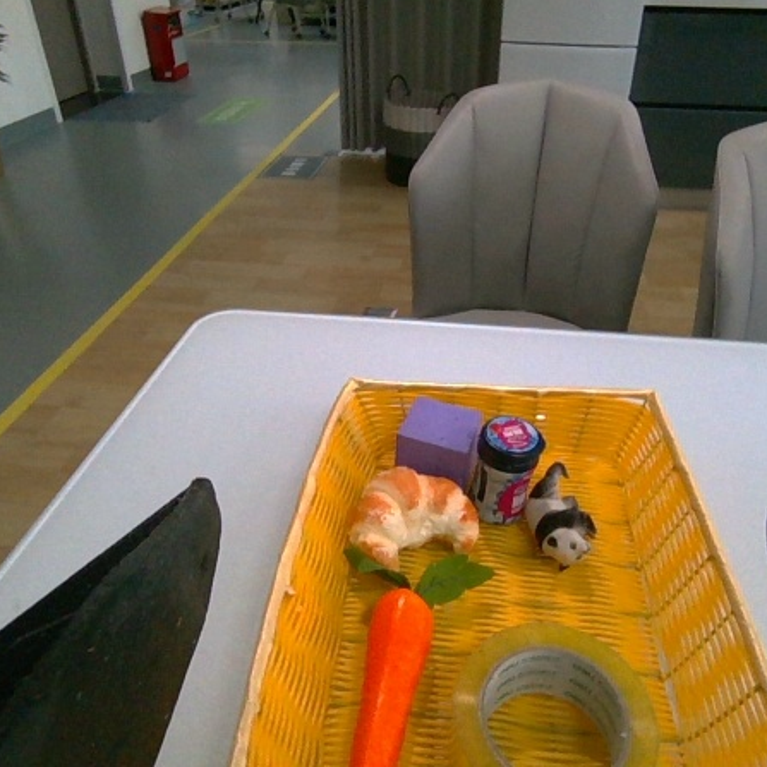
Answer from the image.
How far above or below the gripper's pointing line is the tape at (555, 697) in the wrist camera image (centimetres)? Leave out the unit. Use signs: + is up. -31.8
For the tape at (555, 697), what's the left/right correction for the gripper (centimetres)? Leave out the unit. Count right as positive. 7.2
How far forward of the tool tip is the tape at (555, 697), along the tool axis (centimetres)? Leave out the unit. 18.3
